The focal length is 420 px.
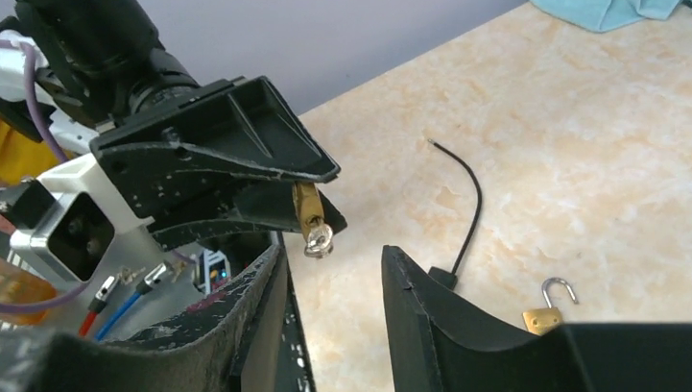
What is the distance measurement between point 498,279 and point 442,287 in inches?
16.38

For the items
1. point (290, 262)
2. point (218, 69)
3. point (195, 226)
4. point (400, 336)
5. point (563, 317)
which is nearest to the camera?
point (400, 336)

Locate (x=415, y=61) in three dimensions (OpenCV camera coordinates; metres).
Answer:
(0.130, -0.253, 0.777)

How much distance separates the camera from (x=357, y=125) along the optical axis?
72.7 centimetres

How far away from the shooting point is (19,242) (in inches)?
8.37

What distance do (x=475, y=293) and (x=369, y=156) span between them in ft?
0.934

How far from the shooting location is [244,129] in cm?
23.4

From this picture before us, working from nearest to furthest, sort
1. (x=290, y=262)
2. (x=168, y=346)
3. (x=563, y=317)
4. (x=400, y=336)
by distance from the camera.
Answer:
(x=168, y=346) < (x=400, y=336) < (x=563, y=317) < (x=290, y=262)

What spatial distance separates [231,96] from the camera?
232mm

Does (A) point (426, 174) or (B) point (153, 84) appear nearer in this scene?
(B) point (153, 84)

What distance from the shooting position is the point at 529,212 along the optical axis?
0.516m

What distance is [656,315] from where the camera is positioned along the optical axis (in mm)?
404

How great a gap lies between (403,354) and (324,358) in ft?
1.443

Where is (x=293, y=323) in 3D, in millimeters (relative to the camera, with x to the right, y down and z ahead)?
(-69, 167, 544)

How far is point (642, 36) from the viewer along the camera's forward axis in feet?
2.028

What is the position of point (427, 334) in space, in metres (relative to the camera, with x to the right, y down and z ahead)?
(0.014, 0.025, 0.073)

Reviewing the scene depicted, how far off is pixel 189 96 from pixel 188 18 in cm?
52.1

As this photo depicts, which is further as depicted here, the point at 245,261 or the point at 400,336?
the point at 245,261

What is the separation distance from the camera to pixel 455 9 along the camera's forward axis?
0.790 metres

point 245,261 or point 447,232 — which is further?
point 245,261

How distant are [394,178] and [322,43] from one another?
12.37 inches

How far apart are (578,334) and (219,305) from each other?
0.242 feet

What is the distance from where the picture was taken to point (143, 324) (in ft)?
2.049
